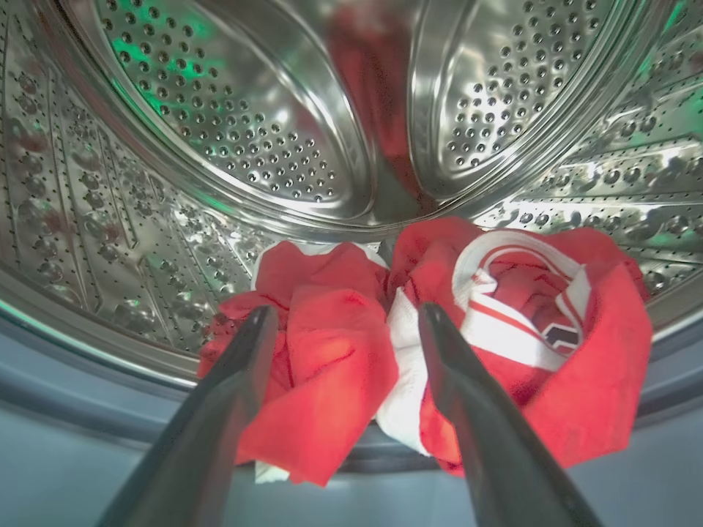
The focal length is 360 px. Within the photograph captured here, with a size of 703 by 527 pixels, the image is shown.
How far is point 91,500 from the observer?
0.381 feet

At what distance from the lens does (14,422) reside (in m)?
0.119

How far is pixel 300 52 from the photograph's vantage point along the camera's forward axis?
1.051 feet

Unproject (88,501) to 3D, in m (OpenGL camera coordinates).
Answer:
(-0.093, -0.084, -0.116)

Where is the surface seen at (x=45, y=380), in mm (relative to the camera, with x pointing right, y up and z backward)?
(-124, -47, -136)

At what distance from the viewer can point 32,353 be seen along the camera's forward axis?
0.457 ft

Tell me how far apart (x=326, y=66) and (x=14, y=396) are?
1.053ft

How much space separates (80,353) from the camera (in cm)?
15.2

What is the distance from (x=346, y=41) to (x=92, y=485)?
34.5 centimetres

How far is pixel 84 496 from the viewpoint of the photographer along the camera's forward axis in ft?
0.384

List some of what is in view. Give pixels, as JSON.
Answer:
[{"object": "grey ring", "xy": [23, 410]}]

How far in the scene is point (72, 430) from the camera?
130 millimetres

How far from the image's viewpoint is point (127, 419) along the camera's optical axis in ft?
0.479
